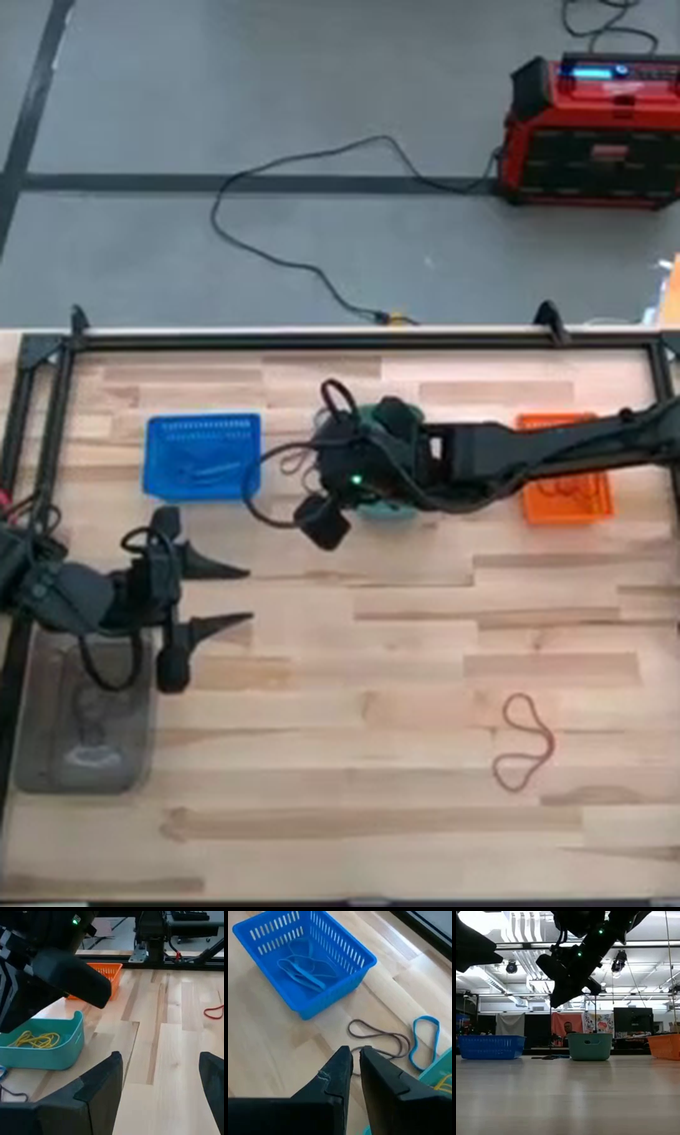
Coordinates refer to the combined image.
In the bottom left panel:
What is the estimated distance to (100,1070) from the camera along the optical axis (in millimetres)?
84

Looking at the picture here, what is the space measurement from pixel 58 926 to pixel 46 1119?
19.8 cm

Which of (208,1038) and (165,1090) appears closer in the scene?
(165,1090)

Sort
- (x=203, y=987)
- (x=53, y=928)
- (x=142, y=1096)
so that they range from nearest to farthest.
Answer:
1. (x=53, y=928)
2. (x=142, y=1096)
3. (x=203, y=987)

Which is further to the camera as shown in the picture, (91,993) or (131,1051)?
(131,1051)

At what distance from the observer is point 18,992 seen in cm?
21.0

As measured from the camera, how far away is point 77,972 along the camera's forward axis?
156mm

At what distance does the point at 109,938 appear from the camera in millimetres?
3894

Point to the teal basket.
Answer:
[33, 1045]

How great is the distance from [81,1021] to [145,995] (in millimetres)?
222

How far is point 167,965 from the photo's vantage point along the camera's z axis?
0.616 m

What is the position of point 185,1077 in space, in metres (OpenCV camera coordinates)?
(0.114, 0.084, 0.298)

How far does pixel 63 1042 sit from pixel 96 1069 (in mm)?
323

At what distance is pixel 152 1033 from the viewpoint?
391 millimetres

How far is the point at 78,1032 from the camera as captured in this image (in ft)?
1.130

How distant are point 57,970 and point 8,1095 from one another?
9.89 inches

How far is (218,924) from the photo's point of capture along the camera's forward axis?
821 mm

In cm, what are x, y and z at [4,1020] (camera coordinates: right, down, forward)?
(-10.8, -0.2, 22.3)
